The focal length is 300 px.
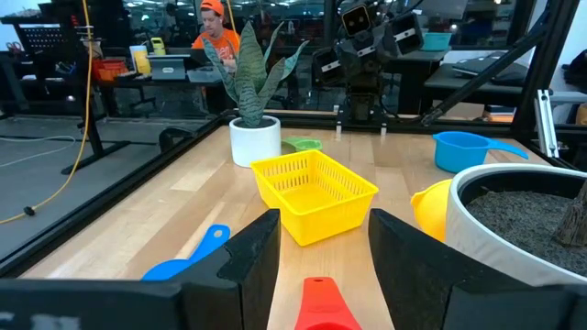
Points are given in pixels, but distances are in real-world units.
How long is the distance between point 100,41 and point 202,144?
2.321 m

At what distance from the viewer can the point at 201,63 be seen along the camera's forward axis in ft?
6.925

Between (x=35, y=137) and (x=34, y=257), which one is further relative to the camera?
(x=35, y=137)

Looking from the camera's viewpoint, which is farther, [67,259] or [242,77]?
[242,77]

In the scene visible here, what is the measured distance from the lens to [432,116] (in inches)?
27.00

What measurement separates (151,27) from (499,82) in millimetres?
3194

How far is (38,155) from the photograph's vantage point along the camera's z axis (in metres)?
2.916

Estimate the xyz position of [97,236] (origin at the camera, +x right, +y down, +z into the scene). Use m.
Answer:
(-0.249, 0.085, 0.369)

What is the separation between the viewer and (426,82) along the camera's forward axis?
3.280 feet

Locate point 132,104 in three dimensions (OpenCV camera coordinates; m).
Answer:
(-2.221, -0.863, 4.013)

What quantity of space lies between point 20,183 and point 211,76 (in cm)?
184.1

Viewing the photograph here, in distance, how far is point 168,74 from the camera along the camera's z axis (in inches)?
82.19

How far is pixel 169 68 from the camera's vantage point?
2.065 m

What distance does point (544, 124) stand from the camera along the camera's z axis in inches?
23.63

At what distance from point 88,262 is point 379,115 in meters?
0.629

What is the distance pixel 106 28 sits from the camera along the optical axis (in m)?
2.514

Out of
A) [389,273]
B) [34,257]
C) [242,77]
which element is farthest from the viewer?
[242,77]
